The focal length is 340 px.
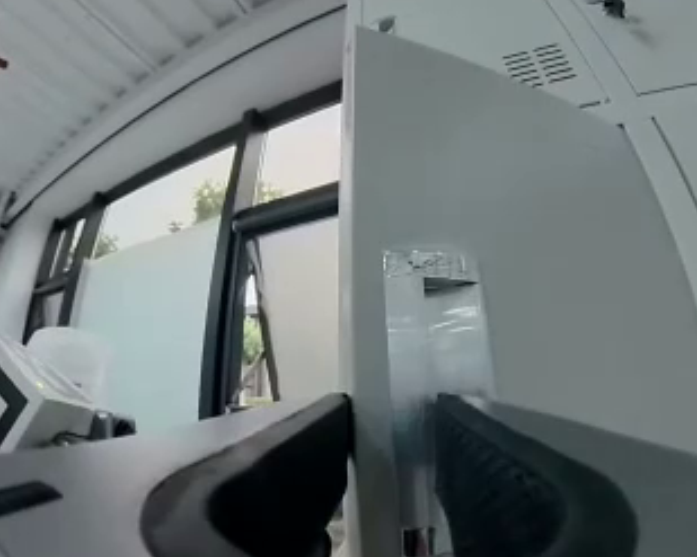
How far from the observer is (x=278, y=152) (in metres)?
1.704

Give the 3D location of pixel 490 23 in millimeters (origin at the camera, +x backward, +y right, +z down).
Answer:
(-331, 174, -319)

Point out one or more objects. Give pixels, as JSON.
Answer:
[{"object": "handle plate", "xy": [436, 332]}, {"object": "door", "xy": [535, 242]}]

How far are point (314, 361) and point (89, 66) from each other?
2221 mm

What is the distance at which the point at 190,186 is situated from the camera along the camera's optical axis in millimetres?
1950

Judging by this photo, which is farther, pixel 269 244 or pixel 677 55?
pixel 269 244

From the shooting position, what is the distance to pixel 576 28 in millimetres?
273

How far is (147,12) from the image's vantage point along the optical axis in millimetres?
1373

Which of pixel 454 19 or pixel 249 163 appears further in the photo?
pixel 249 163

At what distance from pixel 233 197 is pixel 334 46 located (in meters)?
0.870

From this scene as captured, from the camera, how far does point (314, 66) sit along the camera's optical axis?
1497mm

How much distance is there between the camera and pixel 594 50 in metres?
0.257

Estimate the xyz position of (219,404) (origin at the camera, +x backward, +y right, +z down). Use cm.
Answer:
(-125.8, -48.7, 48.2)

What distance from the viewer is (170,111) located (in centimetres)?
178.1

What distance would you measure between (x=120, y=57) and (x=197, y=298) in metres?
1.537

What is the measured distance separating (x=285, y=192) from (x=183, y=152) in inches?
38.68

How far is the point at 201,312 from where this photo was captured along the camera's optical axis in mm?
1535

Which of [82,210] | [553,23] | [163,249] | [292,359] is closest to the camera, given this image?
[553,23]
